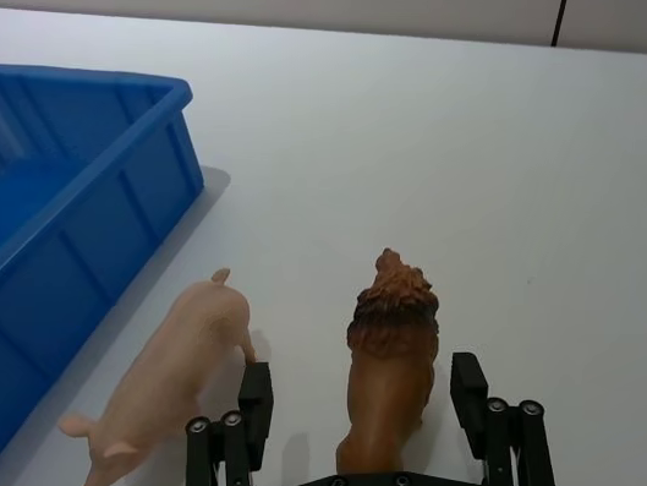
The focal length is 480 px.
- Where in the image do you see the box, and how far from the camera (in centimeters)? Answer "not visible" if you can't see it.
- 105,187, 24.2 cm
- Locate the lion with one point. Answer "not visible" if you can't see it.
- 390,336
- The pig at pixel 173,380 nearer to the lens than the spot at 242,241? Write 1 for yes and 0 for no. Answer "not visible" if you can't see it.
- 1
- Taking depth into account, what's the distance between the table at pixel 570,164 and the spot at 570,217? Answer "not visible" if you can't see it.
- 5.1 cm
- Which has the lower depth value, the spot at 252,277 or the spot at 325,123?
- The spot at 252,277
